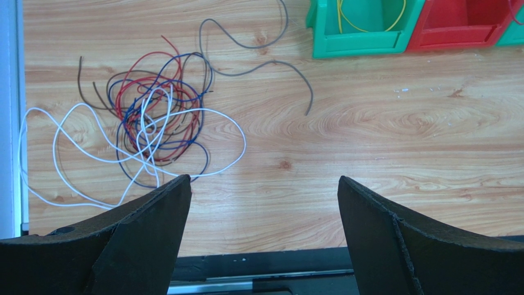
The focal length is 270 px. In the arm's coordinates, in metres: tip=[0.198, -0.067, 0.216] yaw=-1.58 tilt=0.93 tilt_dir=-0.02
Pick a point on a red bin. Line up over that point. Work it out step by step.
Red bin: pixel (472, 19)
Going straight down, the gripper lands at: (261, 173)
Error right in the image: about 0.288 m
Error up in the image: about 0.216 m
Image right, in the arm's axes = (cos(yaw), sin(yaw)) = (cos(-1.58), sin(-1.58)) = (-0.009, -1.000)
Image up, in the arm's axes = (-sin(yaw), cos(yaw)) = (1.000, -0.009)
Move = error right * image right + error up * image up = 0.288 * (-0.009, -1.000) + 0.216 * (1.000, -0.009) = (0.213, -0.290) m
Goal = tip + move = (0.198, -0.067) + (0.213, -0.290) = (0.411, -0.357) m
Length of the move = sqrt(0.213^2 + (-0.290)^2) = 0.360 m
Lined up before moving (within 0.02 m)? 0.360 >= 0.02, so no
